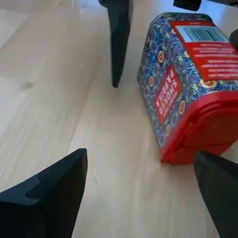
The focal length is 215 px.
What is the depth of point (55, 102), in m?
0.170
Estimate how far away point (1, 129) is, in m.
0.150
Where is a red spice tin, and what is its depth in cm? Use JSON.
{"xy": [200, 78], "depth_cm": 10.7}
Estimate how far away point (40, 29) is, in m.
0.225
